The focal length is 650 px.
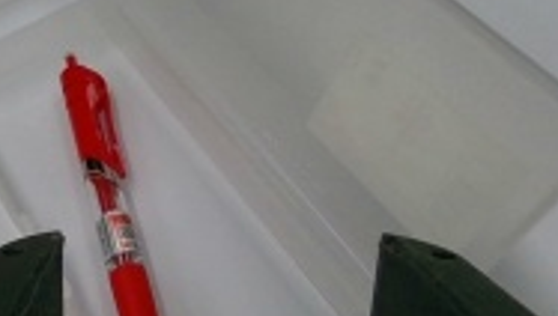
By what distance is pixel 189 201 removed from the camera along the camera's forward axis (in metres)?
0.216

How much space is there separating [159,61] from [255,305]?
9.9 centimetres

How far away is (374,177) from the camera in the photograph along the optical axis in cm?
17.5

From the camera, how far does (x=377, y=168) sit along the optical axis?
0.174m

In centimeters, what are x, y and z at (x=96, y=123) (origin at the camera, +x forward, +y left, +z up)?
(21.8, 6.2, 1.2)

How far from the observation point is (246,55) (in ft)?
0.661

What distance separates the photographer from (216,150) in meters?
0.228

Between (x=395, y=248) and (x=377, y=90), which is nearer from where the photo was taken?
(x=395, y=248)

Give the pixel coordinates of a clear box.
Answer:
[452,126]

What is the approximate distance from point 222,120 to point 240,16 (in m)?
0.037

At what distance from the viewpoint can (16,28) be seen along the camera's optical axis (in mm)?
260

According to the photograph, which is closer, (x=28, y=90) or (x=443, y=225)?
(x=443, y=225)

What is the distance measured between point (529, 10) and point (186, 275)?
0.166m

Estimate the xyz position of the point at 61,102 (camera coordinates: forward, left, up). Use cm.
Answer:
(23.8, 8.2, 2.1)

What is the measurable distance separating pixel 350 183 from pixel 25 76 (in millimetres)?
139

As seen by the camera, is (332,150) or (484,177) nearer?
(484,177)

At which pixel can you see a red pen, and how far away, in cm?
[120, 245], 19.2 cm

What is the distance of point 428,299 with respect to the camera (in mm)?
88

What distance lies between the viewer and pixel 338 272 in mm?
203
